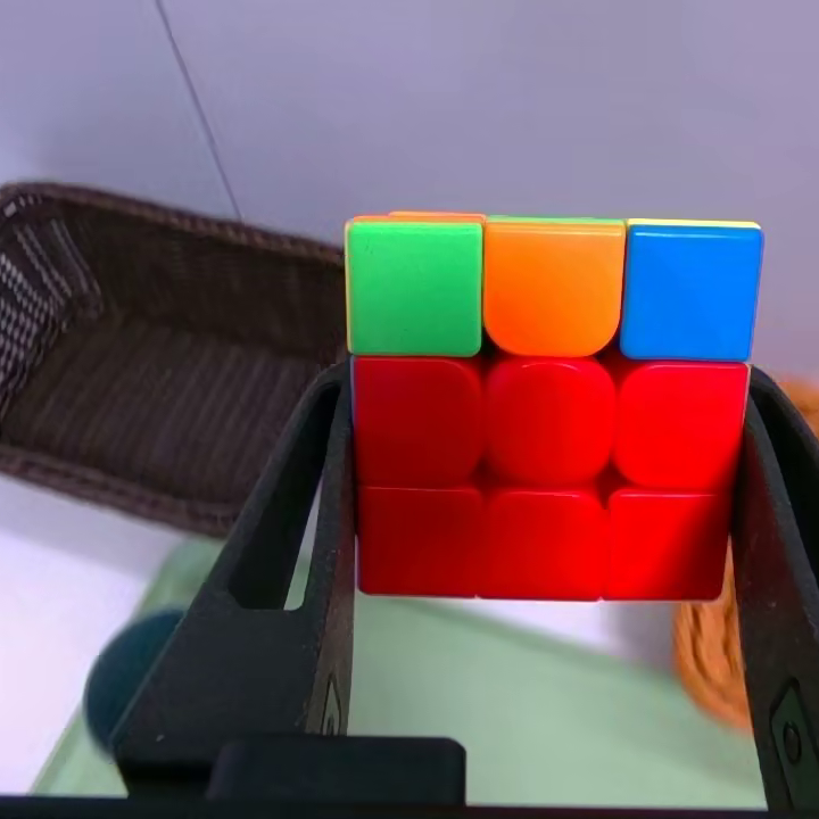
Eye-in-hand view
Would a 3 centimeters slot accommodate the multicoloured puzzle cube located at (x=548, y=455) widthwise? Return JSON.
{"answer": false}
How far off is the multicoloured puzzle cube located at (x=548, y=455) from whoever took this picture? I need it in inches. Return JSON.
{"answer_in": 4.5}
